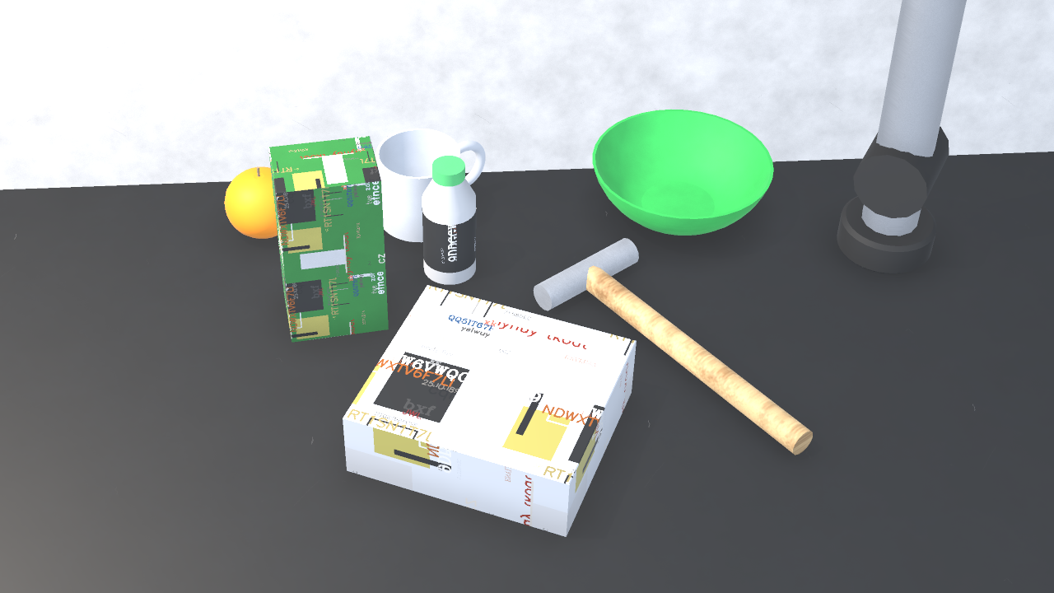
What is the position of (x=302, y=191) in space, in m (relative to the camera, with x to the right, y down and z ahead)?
(-0.189, -0.088, 1.323)

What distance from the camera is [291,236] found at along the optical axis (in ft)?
4.438

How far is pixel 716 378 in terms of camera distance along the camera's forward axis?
138.3cm

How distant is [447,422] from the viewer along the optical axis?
1.275 meters

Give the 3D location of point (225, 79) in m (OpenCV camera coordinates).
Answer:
(-0.370, -0.266, 1.929)

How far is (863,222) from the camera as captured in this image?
152.8 cm

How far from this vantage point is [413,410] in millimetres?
1285

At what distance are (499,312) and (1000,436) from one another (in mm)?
449

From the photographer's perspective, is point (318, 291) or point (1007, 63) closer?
point (318, 291)

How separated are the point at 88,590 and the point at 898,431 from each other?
2.263 ft

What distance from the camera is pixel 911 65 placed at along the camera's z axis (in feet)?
4.566

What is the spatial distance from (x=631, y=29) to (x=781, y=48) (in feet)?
0.640

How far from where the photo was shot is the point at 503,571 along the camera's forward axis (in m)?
1.245

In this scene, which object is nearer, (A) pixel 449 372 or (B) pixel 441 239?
(A) pixel 449 372

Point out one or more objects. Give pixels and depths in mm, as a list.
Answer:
- hammer [669, 338]: 1417 mm
- bottle [449, 223]: 1449 mm

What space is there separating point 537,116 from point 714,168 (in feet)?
1.439

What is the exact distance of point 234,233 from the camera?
1.548m
